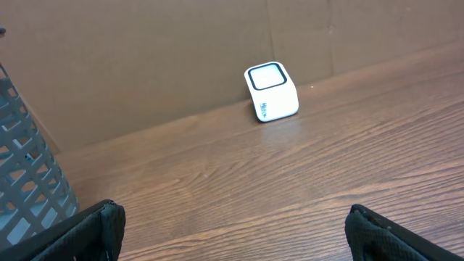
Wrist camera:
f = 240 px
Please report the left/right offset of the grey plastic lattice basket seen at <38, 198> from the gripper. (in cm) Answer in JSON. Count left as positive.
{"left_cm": 23.0}

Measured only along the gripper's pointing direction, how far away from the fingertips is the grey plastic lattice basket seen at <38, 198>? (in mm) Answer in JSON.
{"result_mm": 141}

